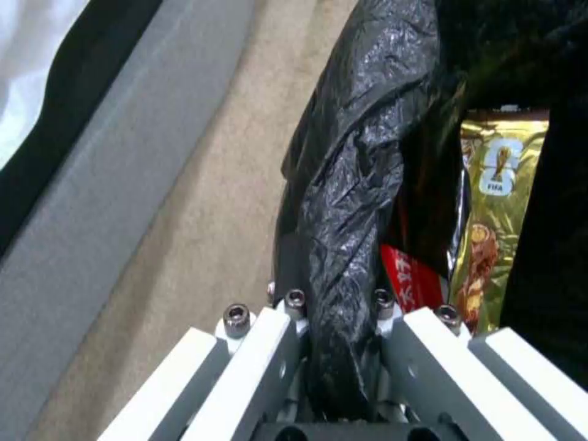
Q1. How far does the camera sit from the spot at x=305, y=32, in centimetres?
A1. 70.2 cm

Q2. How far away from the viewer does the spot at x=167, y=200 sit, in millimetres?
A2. 527 mm

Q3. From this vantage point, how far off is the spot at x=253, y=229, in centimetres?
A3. 50.4 cm

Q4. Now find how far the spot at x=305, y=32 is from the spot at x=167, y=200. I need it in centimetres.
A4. 43.2 cm

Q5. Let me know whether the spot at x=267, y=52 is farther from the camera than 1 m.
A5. Nope

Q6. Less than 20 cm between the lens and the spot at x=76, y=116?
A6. Nope

